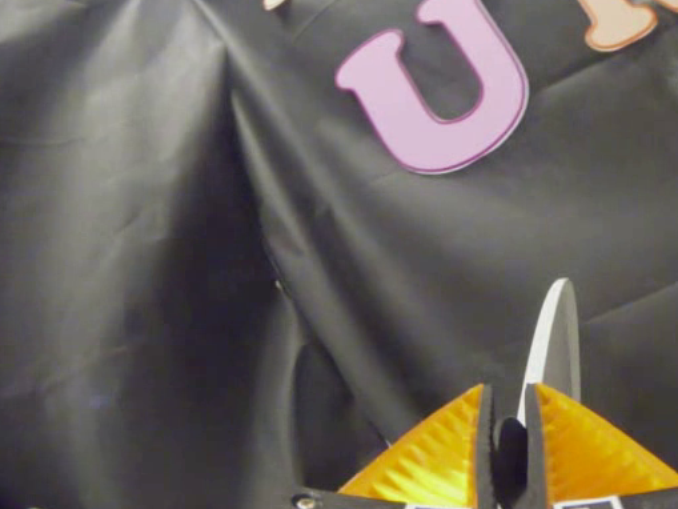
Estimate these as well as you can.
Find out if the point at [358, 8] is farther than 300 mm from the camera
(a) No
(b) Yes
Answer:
(b)
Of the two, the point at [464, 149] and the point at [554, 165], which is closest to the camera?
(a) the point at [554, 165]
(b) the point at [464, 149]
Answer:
(a)
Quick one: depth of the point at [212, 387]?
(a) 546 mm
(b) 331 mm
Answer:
(a)
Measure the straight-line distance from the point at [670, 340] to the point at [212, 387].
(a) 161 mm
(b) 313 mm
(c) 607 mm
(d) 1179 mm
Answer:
(c)
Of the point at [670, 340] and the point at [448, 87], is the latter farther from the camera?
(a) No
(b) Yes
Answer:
(b)
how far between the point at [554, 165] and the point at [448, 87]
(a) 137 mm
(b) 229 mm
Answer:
(b)
